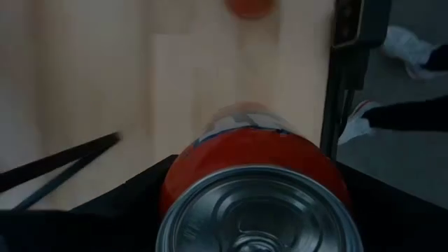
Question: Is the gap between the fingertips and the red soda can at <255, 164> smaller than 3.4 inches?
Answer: Yes.

